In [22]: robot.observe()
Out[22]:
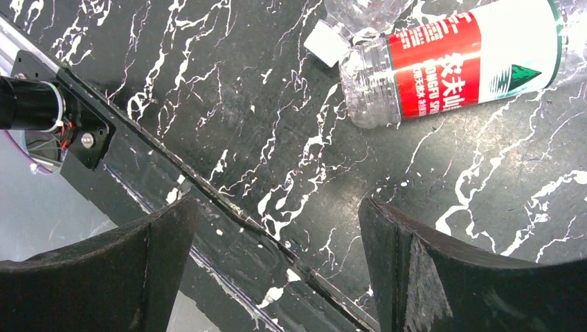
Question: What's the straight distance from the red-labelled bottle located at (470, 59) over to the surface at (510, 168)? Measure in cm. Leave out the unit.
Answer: 10.4

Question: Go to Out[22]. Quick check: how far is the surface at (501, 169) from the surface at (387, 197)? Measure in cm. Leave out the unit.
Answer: 9.0

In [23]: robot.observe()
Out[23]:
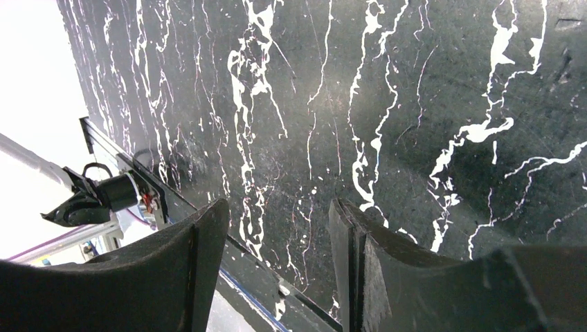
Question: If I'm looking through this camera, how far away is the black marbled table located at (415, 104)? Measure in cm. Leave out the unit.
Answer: 16.3

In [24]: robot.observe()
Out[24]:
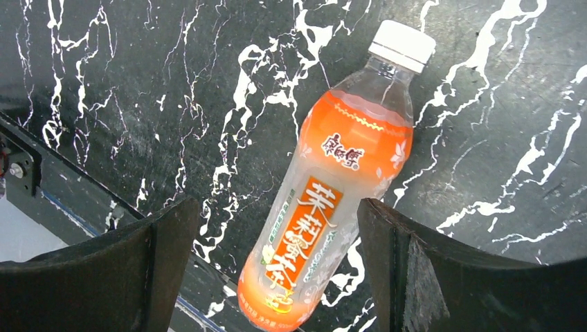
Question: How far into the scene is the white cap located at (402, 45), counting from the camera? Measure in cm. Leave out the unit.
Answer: 14.6

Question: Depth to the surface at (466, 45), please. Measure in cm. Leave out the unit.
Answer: 17.5

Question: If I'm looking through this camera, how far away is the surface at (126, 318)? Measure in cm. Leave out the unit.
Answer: 8.6

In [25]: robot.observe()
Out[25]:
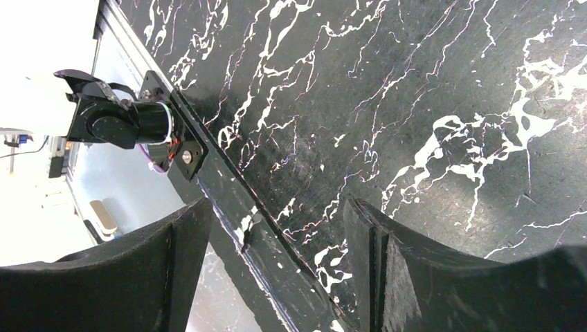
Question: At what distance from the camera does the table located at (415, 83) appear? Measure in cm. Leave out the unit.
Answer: 24.6

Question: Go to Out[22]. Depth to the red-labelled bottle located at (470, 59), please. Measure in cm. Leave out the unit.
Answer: 18.1

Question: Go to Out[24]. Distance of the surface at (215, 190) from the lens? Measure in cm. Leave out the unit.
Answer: 27.7

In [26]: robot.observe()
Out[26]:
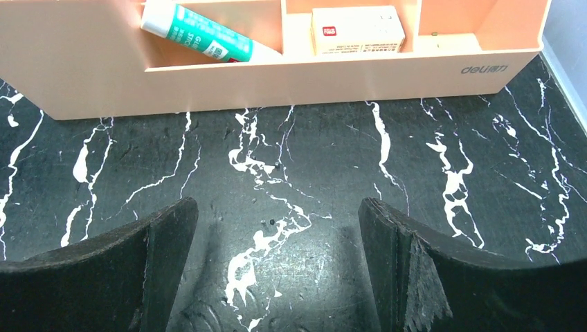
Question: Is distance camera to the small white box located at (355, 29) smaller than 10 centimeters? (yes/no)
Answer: No.

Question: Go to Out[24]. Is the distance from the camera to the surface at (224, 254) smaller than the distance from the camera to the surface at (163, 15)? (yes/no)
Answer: No.

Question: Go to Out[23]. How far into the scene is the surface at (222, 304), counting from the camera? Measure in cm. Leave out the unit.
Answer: 45.9

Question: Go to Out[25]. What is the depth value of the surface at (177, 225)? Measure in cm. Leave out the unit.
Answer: 10.7

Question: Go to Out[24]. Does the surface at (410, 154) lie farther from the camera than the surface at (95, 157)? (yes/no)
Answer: No.

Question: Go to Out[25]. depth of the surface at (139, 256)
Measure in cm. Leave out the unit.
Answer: 8.1

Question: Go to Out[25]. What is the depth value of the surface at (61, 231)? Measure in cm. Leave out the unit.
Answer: 206.0

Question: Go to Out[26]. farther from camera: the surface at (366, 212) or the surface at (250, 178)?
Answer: surface at (250, 178)

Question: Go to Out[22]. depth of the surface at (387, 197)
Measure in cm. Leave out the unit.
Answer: 26.6

